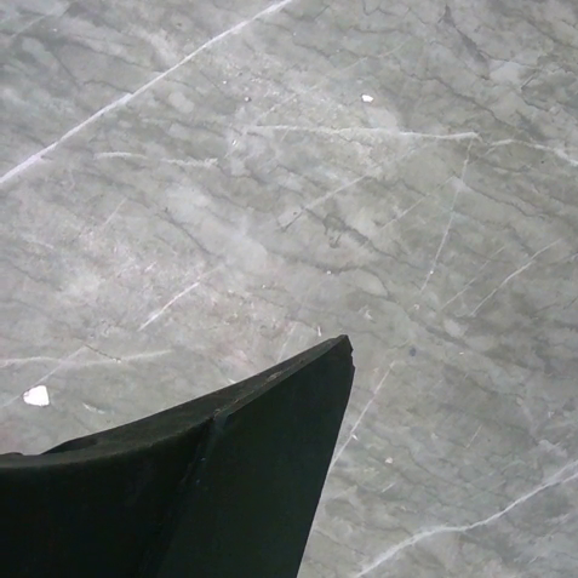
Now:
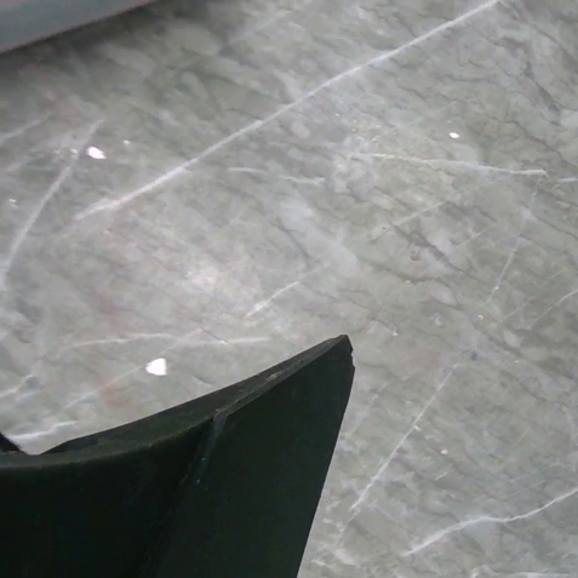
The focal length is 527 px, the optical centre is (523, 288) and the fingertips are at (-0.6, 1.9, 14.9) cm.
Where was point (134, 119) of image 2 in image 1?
out of view
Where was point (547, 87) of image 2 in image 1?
[471, 35]
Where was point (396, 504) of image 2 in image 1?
[340, 523]
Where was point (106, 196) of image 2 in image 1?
out of view
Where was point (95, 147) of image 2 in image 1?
out of view
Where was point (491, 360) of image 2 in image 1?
[432, 354]
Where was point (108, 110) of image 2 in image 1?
out of view
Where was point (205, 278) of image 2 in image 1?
[84, 287]
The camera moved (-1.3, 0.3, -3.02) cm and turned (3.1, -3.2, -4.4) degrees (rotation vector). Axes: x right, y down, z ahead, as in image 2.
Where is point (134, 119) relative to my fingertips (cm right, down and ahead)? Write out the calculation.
Same point in image 1: out of view, so can't triangulate
Estimated depth ≈ 24.9 cm
Right of the camera ≈ -18.6 cm
Down from the camera ≈ -8.1 cm
Offset = (right, down, depth) - fingertips = (-18.6, -8.1, 24.9) - (-0.6, 1.9, 14.9) = (-18.0, -10.0, 10.0) cm
Between the fingers? no
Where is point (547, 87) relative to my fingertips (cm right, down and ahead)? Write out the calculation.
Same point in image 1: (471, 35)
Lens distortion: small
Corrected for the turn = (471, 35) rotated by (-3.1, 3.2, 4.4) degrees = (519, 68)
Shift in x = 519 - 547 = -28 px
Pixels from centre = 519 - 523 = -4 px
Depth = (focal length · move right - pixels from centre · move ahead) / shift = (527 · (-1.3) - (-4) · (-3.02)) / (-28) = (-685.1 - 12.08) / (-28) = -697.18 / (-28) = 24.9 cm
Right of the camera = (x - centre x) · depth / focal length = (547 - 523) · 24.9 / 527 = 1.1 cm
Down from the camera = (y - centre y) · depth / focal length = (87 - 288) · 24.9 / 527 = -9.5 cm
Offset = (right, down, depth) - fingertips = (1.1, -9.5, 24.9) - (-0.6, 1.9, 14.9) = (1.7, -11.4, 10.0) cm
Between the fingers? no
